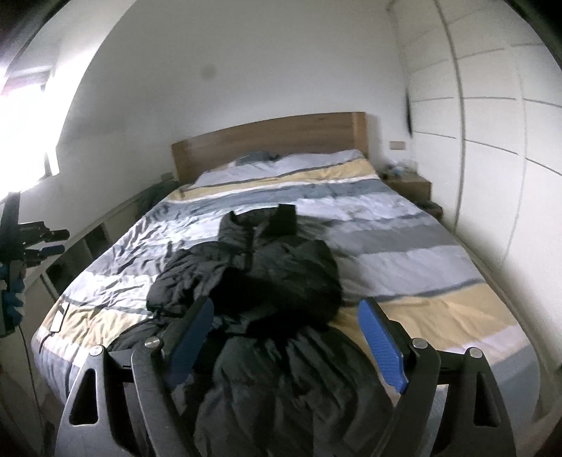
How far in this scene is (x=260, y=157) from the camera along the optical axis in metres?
1.755

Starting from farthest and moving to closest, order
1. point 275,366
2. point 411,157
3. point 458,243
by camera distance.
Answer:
point 411,157 > point 458,243 > point 275,366

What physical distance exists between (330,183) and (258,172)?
60.2 centimetres

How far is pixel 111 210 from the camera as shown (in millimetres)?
1504

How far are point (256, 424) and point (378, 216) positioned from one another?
825 mm

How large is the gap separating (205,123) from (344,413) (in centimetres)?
220.4

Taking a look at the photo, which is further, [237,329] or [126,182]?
[126,182]

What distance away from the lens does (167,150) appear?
6.114ft

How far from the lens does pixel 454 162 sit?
1113 mm

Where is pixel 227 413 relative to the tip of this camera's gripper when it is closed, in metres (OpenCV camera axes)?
(-0.084, 0.210, 0.101)

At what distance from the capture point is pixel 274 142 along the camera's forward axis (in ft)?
5.816

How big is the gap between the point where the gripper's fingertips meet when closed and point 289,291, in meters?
0.283

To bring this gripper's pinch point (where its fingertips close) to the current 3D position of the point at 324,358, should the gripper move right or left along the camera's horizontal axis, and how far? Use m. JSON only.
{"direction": "right", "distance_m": 0.063}

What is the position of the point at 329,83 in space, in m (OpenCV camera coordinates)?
(0.391, -1.394, 1.512)

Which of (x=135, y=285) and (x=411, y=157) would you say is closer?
(x=135, y=285)

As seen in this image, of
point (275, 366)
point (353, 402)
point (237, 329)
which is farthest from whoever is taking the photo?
point (237, 329)

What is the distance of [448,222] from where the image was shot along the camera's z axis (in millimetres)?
1333

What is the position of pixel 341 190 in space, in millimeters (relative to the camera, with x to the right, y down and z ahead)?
(329, -301, 1212)

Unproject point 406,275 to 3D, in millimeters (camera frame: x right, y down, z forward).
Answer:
(320, 89, 503)

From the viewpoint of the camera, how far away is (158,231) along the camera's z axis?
1.063m

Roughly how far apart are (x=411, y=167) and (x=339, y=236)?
161.3cm

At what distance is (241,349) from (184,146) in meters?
2.083

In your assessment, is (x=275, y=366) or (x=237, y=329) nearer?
(x=275, y=366)

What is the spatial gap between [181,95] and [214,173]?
951mm

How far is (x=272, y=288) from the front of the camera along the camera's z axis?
16.37 inches

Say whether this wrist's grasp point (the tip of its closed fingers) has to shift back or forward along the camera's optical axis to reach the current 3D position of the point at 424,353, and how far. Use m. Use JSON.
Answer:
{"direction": "back", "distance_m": 0.068}

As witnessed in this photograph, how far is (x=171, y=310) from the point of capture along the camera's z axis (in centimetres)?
42.0
